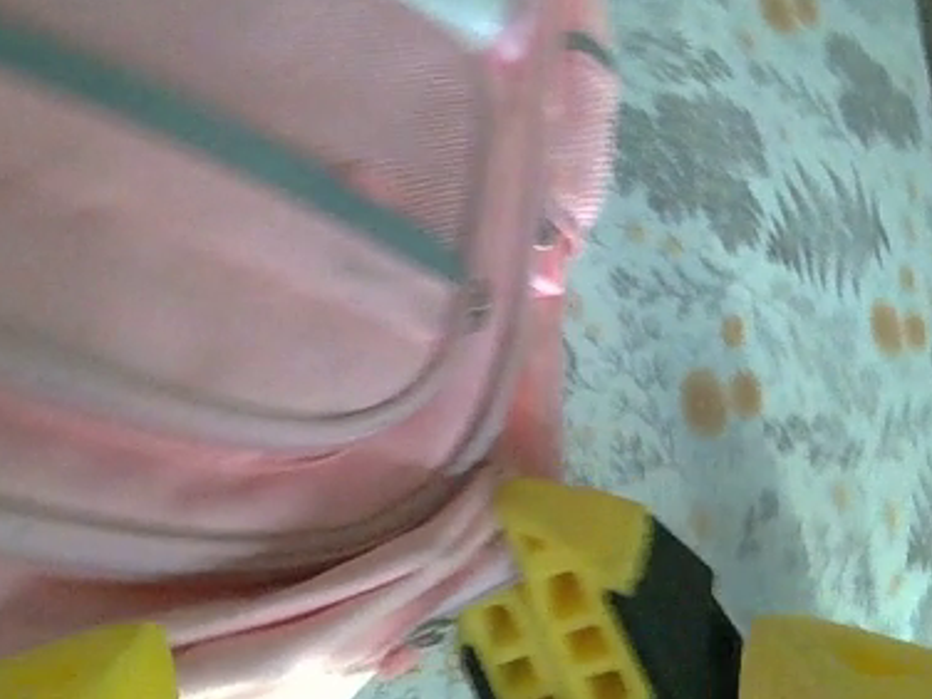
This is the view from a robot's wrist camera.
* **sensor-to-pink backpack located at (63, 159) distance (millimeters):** 205
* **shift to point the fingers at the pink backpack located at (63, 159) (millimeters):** left: 83 and up: 11
